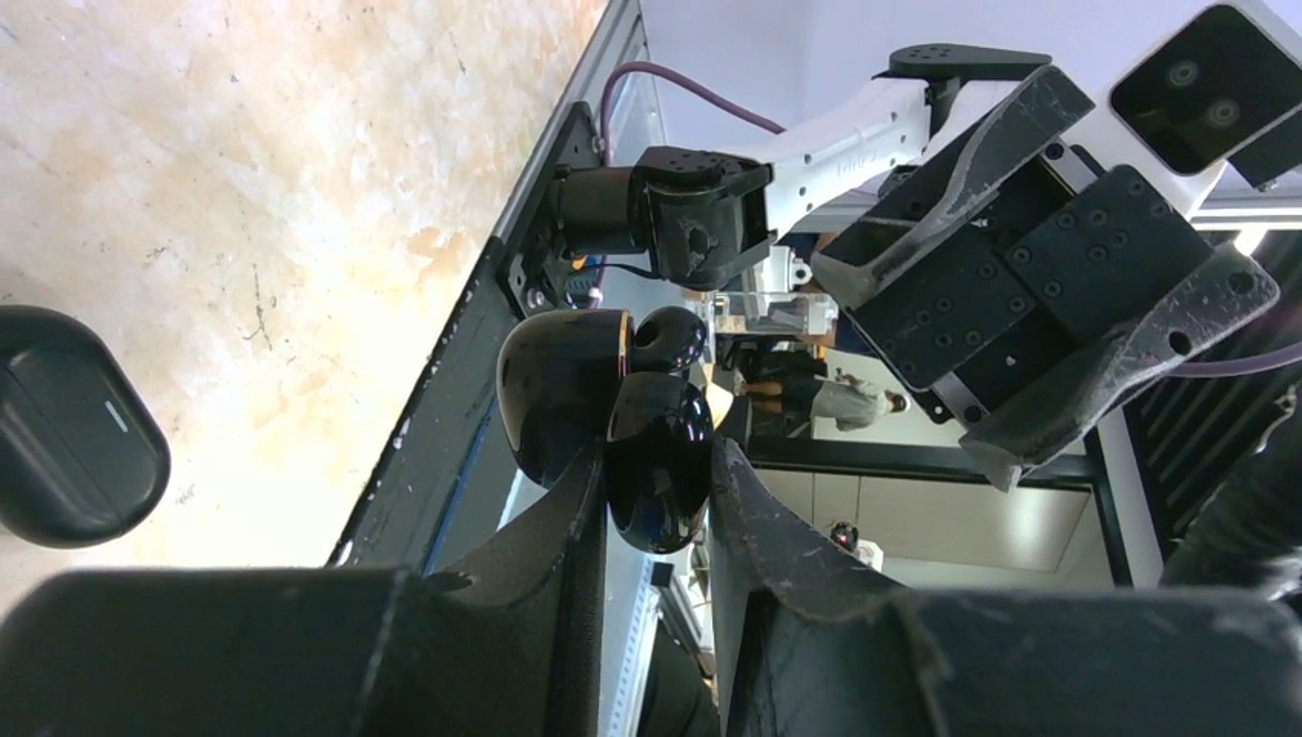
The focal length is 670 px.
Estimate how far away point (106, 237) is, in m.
0.191
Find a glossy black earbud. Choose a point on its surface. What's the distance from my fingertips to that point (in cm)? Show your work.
Where the fingertips would meet: pixel (661, 455), depth ~ 14.9 cm
Glossy black earbud: pixel (662, 429), depth ~ 12.8 cm
Ahead = object depth - fingertip depth = 12.8 - 14.9 = -2.1 cm
Right of the fingertips ~ 0.0 cm
Down from the fingertips ~ -0.8 cm
Straight-line distance = sqrt(ahead**2 + right**2 + down**2) = sqrt((-2.1)**2 + 0.0**2 + (-0.8)**2) = 2.2 cm
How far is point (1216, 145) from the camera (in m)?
0.216
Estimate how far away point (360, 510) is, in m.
0.302
